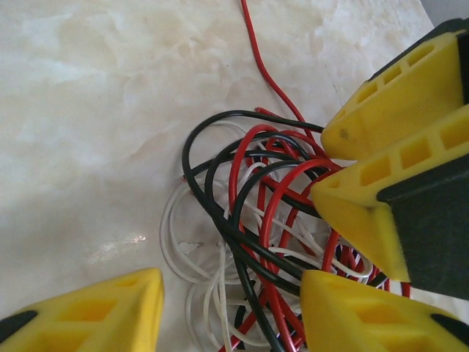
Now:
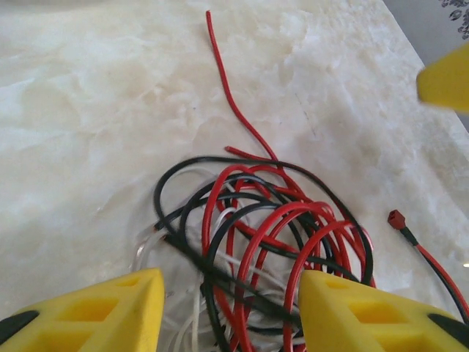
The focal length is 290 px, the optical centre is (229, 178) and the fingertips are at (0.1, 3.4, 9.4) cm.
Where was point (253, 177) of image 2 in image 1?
[281, 137]
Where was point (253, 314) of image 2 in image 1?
[282, 272]
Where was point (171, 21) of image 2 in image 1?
out of view
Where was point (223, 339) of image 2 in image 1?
[252, 294]
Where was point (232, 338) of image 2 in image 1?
[261, 293]
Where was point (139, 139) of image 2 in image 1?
[173, 88]
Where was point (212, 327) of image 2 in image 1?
[241, 281]
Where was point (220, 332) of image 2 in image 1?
[250, 287]
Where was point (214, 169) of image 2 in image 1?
[244, 125]
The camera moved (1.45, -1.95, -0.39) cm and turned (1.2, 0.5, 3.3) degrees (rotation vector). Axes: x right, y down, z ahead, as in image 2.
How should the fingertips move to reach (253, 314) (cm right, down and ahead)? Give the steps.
Match in image 1: (282, 272)
Lens distortion: small
Without the rotation = (282, 272) rotated by (-1.2, -0.5, -3.3) degrees = (285, 275)
Disparity in y = 275 − 314 = -39 px
Pixels from centre = 275 − 178 = 97 px
Depth = (focal length × move down − pixels from centre × move ahead) ÷ disparity = (290 × (-1.95) − 97 × (-0.39)) ÷ (-39) = (-565.5 − (-37.83)) ÷ (-39) = -527.67 ÷ (-39) = 13.5 cm
Right of the camera = (x − centre x) × depth ÷ focal length = (253 − 229) × 13.5 ÷ 290 = 1.1 cm
Down from the camera = (y − centre y) × depth ÷ focal length = (314 − 178) × 13.5 ÷ 290 = 6.3 cm
Offset = (right, down, depth) − fingertips = (1.1, 6.3, 13.5) − (0.1, 3.4, 9.4) = (1.0, 2.9, 4.1) cm
Would closing now pinch that exact spot? no
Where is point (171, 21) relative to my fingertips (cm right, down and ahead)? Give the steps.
Match in image 1: out of view, so can't triangulate
Depth by eye ≈ 18.5 cm
Right of the camera = (x − centre x) × depth ÷ focal length = (171 − 229) × 18.5 ÷ 290 = -3.7 cm
Down from the camera = (y − centre y) × depth ÷ focal length = (21 − 178) × 18.5 ÷ 290 = -10.0 cm
Offset = (right, down, depth) − fingertips = (-3.7, -10.0, 18.5) − (0.1, 3.4, 9.4) = (-3.8, -13.4, 9.1) cm
Would closing now pinch that exact spot? no
